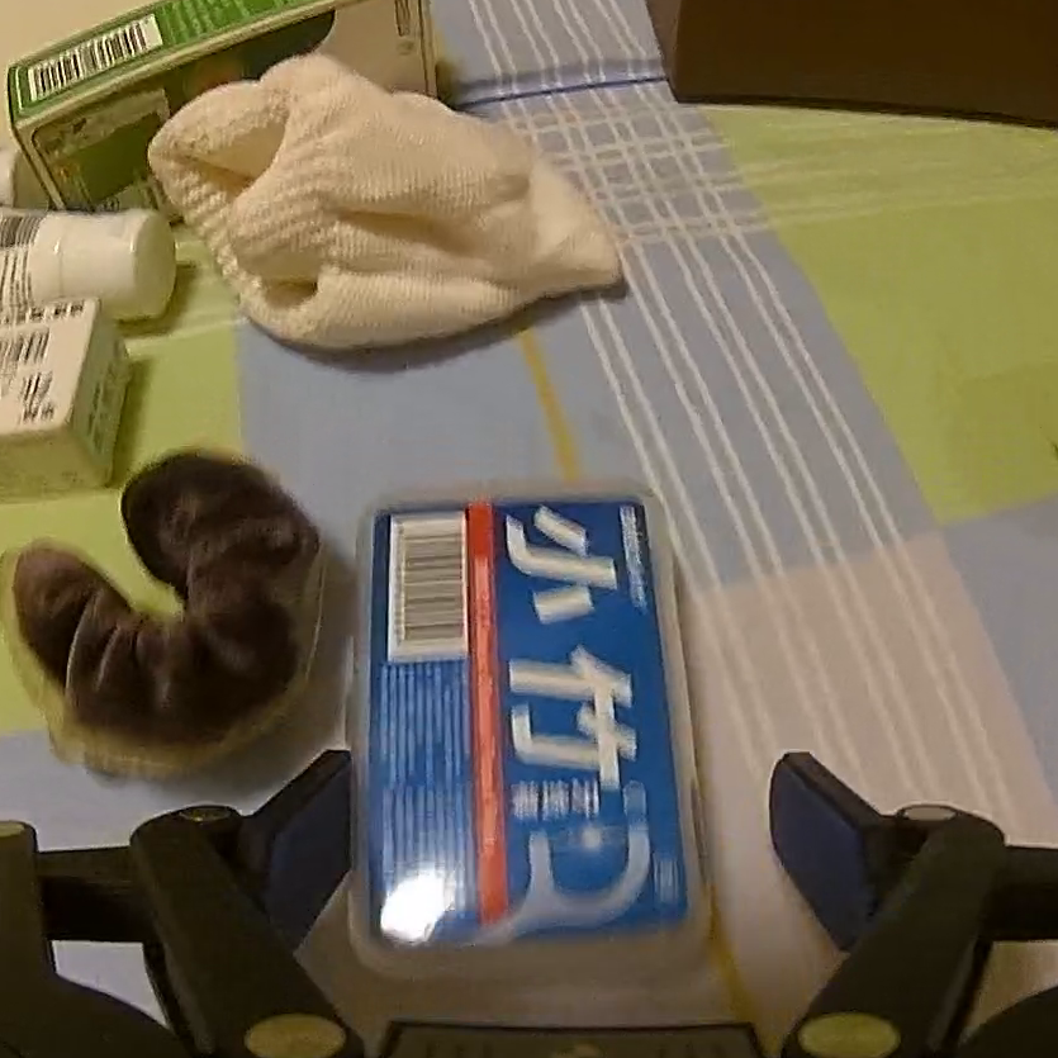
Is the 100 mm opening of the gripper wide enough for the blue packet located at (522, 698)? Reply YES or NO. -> YES
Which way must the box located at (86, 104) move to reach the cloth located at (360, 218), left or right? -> Right
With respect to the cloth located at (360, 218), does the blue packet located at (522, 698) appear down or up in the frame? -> Down
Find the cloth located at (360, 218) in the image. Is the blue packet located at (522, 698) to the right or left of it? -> Right
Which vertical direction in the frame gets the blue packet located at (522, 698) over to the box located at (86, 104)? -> Up
